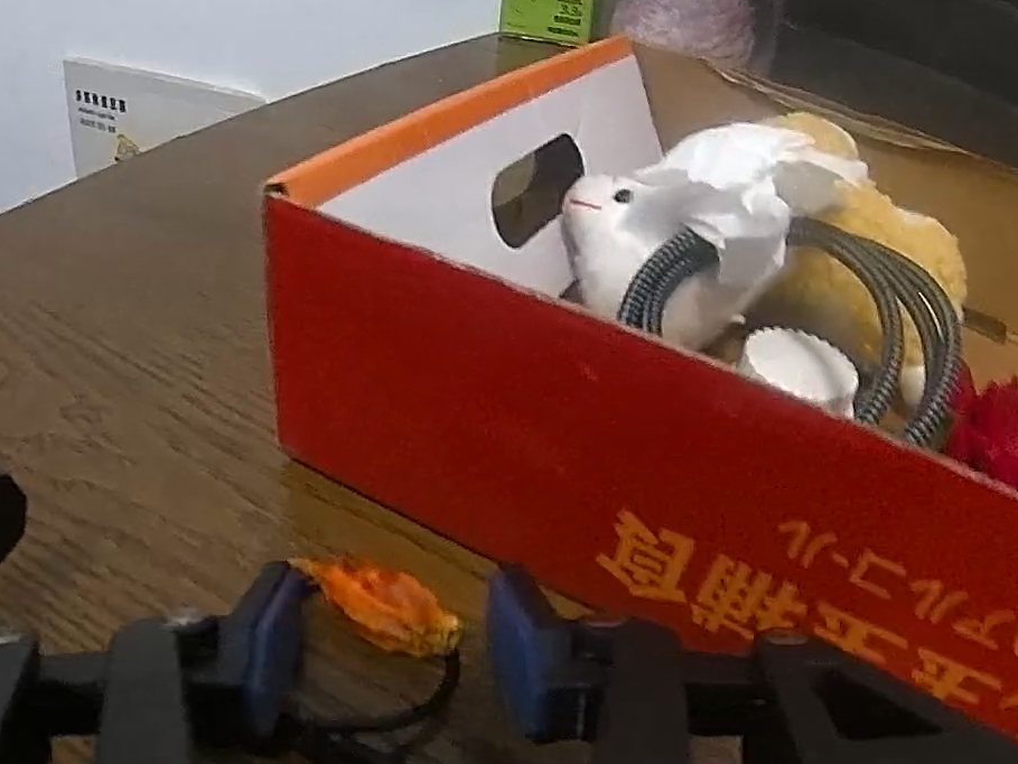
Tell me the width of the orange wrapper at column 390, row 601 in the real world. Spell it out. sixteen millimetres
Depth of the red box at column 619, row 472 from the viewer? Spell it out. one hundred forty-six millimetres
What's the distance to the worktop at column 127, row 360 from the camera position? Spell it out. two hundred forty-five millimetres
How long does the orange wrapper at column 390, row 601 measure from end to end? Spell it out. thirty-two millimetres
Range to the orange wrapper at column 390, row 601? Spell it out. one hundred sixty-one millimetres
